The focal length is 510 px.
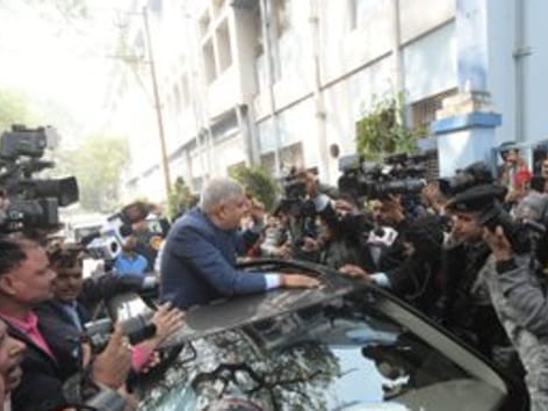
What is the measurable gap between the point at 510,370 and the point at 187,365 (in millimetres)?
1312

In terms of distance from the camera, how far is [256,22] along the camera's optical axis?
42.0ft

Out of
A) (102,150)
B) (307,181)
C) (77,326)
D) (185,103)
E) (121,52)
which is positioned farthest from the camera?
(102,150)

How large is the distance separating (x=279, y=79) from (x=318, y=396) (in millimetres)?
10242

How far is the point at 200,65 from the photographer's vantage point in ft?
54.6

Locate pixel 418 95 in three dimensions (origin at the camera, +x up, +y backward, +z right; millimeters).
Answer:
(1404, -6531, 1848)

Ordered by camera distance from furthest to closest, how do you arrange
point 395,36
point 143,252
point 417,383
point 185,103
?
point 185,103
point 395,36
point 143,252
point 417,383

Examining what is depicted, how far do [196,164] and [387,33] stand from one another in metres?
13.7

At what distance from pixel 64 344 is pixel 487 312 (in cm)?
186

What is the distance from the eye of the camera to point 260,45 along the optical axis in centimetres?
1257

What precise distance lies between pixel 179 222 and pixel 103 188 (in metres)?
53.3

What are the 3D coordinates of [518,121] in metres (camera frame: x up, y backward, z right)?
(0.90, -5.48, 2.62)

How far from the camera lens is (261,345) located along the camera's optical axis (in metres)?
1.90

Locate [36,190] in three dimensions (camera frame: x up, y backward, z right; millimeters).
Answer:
(65, -2285, -1063)

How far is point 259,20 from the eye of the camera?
12.6 m

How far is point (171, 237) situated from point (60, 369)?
0.97 m

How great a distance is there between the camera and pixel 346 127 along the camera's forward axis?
8609 mm

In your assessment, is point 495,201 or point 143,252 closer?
point 495,201

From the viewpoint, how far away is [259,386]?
1736mm

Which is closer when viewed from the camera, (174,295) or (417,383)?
(417,383)

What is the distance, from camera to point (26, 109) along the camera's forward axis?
28.4 metres

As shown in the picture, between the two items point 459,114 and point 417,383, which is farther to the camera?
point 459,114

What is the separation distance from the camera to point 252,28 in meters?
12.8
